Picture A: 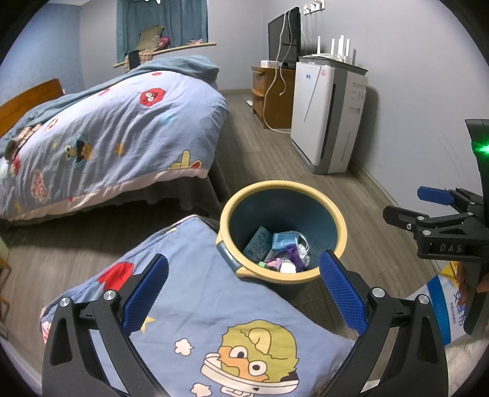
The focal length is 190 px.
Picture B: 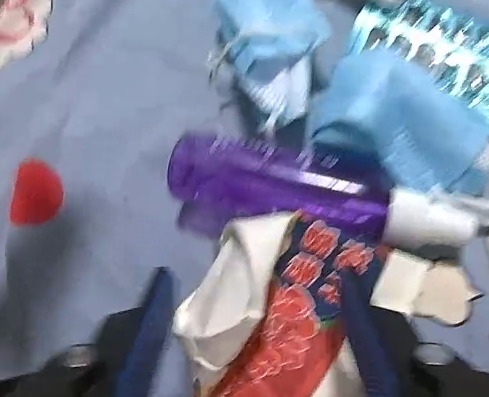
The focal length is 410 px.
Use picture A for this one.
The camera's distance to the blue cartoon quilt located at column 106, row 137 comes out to 42 centimeters.
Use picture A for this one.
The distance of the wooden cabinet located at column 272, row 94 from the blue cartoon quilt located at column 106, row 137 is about 115 centimeters.
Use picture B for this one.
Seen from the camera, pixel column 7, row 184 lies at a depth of 21 centimeters.
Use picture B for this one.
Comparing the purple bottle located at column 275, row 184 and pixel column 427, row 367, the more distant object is the purple bottle located at column 275, row 184.
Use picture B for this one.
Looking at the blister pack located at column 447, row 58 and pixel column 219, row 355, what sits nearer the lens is pixel column 219, row 355.
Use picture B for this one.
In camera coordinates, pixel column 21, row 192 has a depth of 20 centimeters.
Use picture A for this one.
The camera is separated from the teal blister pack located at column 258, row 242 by 52 centimeters.
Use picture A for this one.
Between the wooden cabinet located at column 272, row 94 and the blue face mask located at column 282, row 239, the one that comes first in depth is the blue face mask.
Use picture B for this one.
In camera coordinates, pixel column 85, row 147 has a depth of 21 centimeters.
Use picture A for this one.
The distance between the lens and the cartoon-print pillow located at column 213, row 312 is 26 centimeters.
